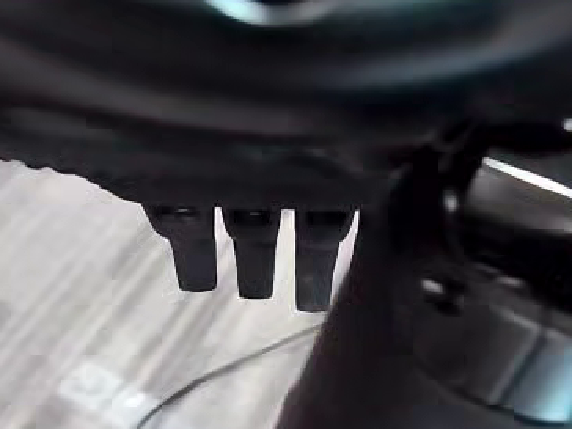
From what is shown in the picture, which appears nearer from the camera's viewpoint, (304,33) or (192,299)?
(304,33)

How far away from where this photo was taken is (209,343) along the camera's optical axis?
61.2 centimetres

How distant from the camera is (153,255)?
2.102 feet

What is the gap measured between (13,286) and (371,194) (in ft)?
2.086

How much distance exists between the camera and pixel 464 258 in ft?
0.222

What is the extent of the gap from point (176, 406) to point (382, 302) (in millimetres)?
568

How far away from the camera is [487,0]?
6.9 cm

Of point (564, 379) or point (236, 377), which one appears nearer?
point (564, 379)

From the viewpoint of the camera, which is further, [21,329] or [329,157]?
[21,329]

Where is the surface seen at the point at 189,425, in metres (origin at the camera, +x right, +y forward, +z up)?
(-0.126, 0.568, -0.271)

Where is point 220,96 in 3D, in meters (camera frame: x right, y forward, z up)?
(-0.007, 0.052, 0.012)

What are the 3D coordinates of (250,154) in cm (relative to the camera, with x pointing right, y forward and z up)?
(-0.4, 6.0, 0.7)

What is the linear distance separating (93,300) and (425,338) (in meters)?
0.588

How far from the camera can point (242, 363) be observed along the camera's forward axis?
0.609m

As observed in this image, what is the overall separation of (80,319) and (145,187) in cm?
58.9

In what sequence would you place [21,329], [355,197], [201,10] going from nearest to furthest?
1. [201,10]
2. [355,197]
3. [21,329]

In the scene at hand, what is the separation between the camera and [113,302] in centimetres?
60.8

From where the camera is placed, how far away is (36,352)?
1.862 ft

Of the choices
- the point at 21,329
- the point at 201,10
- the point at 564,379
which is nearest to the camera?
the point at 201,10

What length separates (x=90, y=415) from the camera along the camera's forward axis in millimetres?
552

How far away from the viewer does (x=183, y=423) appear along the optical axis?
0.567 meters

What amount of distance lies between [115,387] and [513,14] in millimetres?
609
